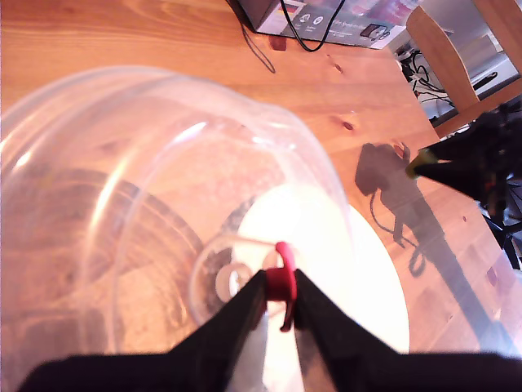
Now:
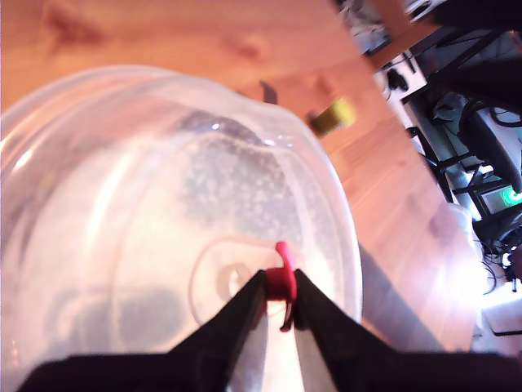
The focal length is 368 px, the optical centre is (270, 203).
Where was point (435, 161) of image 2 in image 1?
[500, 225]
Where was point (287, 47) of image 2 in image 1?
[373, 122]
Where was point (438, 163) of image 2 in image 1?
[504, 228]
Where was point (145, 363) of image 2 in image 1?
on the gripper
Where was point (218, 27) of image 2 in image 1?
[328, 109]
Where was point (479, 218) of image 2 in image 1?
out of view
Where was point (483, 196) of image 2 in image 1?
out of view
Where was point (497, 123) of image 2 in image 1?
out of view
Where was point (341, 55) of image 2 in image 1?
[414, 127]
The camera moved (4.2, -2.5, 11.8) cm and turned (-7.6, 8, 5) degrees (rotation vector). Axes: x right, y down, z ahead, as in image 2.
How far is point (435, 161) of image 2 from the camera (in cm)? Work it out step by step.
Same point in image 1: (500, 225)
Lens distortion: small
Corrected for the turn = (500, 225) rotated by (7.6, -8, -5) degrees = (434, 160)
Disparity in x = 434 - 435 = -1 px, too small to triangulate
Depth ≈ 264.9 cm
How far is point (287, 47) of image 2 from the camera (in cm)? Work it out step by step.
Same point in image 1: (373, 122)
Lens distortion: small
Corrected for the turn = (373, 122) rotated by (7.6, -8, -5) degrees = (313, 65)
Disparity in x = 313 - 287 = 26 px
Pixels from centre = 313 - 270 = 43 px
Depth = (focal length · move right - pixels from centre · move ahead) / disparity = (368 · 4.2 - 43 · 11.8) / 26 = (1545.6 - 507.4) / 26 = 1038.2 / 26 = 39.9 cm
